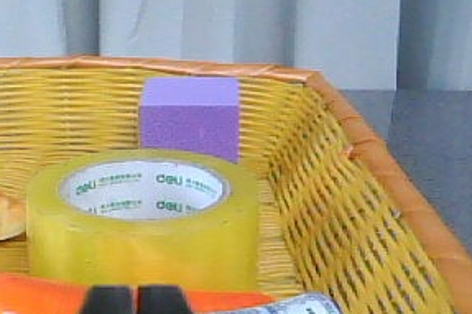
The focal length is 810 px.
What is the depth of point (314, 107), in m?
0.511
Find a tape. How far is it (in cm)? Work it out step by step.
Pixel: (114, 232)
Edges: (26, 211), (257, 223)
Span in pixels = sqrt((257 - 26)**2 + (223 - 211)**2) = 231 px
Real span ~ 10.3 cm
Depth = focal length * real span / span in pixels = 810 * 10.3 / 231 = 36.1 cm
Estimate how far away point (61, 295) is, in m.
0.288
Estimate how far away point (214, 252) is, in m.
0.338
